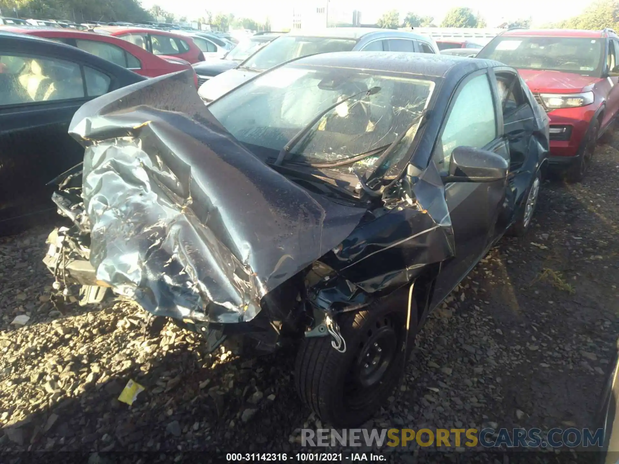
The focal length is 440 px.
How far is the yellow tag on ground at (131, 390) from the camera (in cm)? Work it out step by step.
Edges: (137, 383), (124, 403)
Real span ~ 12.9 cm
Span in pixels = sqrt((137 - 124)**2 + (403 - 383)**2) = 24 px
Depth = focal length * real span / span in pixels = 440 * 12.9 / 24 = 236.5 cm
